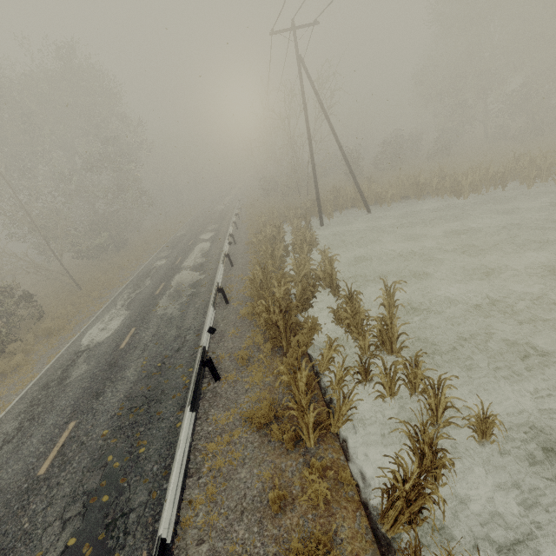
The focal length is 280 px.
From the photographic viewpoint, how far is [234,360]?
9.37 metres

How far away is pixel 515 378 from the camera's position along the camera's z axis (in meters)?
6.85

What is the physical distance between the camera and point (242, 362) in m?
8.91

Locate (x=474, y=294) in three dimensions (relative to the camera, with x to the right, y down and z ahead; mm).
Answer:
(7111, 612, 10047)

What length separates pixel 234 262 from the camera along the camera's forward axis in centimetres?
1845

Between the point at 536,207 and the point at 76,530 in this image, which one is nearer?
the point at 76,530

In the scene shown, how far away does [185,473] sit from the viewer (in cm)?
618

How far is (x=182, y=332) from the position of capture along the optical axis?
11.5m

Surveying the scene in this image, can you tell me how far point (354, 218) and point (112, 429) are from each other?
19.3m

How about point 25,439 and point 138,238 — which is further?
point 138,238

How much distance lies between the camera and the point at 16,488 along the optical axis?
6.73 metres

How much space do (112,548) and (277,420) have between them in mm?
3791

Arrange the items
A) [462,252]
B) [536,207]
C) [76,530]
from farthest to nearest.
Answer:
1. [536,207]
2. [462,252]
3. [76,530]

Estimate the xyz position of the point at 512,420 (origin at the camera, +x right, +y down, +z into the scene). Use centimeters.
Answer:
(506, 309, 600)

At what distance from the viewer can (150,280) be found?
1895 cm

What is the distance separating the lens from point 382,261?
46.3ft

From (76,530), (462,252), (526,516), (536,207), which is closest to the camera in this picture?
(526,516)

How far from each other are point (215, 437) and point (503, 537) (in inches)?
225

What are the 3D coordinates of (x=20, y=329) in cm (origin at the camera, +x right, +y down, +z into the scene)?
(-1584, 318, 1709)

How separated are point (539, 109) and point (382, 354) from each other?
34491 mm
